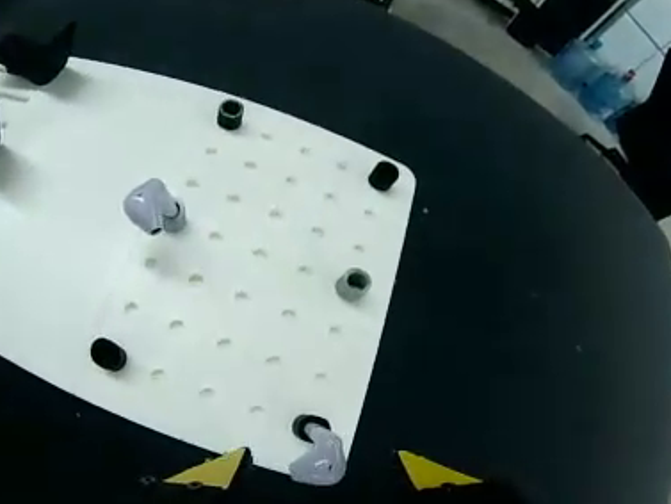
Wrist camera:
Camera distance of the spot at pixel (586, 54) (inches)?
74.4 inches
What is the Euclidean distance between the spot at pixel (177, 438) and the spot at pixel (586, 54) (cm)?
291.0 centimetres
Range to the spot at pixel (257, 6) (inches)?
9.3 inches
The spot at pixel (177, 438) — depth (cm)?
12.1 centimetres
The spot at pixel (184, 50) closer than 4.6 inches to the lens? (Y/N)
N
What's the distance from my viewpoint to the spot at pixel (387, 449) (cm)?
14.5 centimetres
